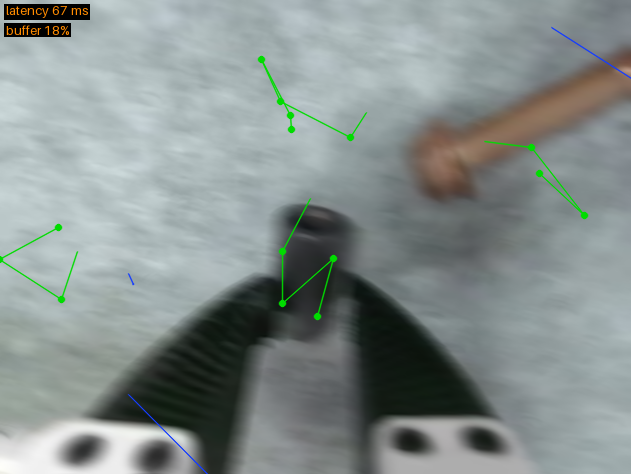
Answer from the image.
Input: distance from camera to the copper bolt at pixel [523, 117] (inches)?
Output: 3.9 inches.
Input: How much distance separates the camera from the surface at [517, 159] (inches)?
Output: 4.4 inches.
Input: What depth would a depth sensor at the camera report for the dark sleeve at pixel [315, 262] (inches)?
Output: 4.4 inches.
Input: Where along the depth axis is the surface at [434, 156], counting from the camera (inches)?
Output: 4.0 inches.
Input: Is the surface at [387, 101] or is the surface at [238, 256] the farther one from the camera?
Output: The surface at [238, 256].
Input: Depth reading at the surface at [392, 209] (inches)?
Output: 4.7 inches.
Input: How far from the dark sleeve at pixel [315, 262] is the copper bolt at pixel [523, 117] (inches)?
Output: 2.3 inches.
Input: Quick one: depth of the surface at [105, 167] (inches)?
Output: 4.6 inches.
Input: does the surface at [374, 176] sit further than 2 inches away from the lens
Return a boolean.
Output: True
